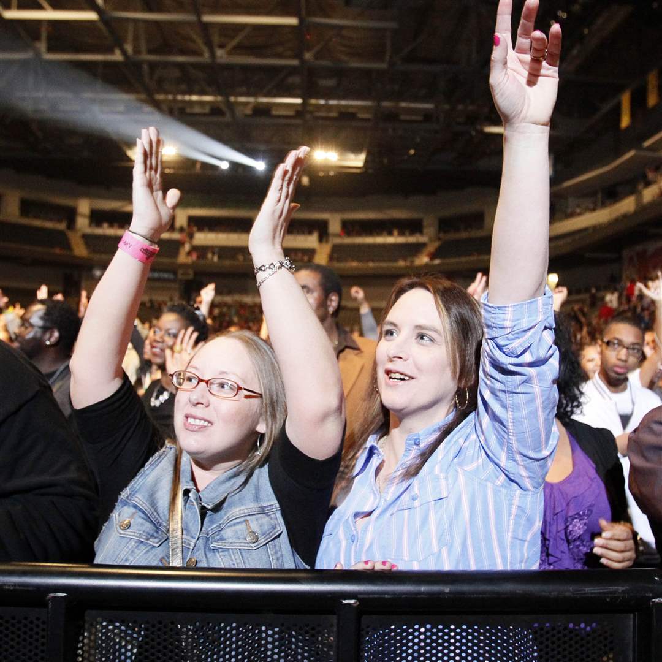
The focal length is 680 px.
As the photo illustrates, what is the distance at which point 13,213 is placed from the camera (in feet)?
87.0

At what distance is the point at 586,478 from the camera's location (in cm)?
212

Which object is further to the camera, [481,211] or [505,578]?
[481,211]

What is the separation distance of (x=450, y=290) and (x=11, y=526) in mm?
1054

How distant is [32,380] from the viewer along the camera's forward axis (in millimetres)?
1346

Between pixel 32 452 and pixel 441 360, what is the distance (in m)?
0.88

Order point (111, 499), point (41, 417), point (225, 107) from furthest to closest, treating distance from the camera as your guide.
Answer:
1. point (225, 107)
2. point (111, 499)
3. point (41, 417)

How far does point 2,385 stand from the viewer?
129 cm

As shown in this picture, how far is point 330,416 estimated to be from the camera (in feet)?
4.37

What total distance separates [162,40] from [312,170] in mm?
8974

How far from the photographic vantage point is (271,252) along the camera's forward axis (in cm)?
138

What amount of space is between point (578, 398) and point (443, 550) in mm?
1171

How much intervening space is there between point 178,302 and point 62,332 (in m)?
0.98

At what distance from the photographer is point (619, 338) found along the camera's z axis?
375 cm

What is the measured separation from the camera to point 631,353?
3697 mm

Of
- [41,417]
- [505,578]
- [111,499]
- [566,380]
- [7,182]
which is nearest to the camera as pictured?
[505,578]

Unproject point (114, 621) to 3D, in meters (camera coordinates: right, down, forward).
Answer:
(-0.27, 0.36, 0.85)

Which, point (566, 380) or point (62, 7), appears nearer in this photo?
point (566, 380)

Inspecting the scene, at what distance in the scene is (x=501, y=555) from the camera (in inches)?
54.3

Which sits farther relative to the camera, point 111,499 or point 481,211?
point 481,211

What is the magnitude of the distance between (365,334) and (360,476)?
5088 millimetres

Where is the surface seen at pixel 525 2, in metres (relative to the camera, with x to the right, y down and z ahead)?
(0.32, -0.55, 1.14)

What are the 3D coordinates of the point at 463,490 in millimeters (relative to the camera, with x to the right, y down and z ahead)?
(272, 329, 1410)
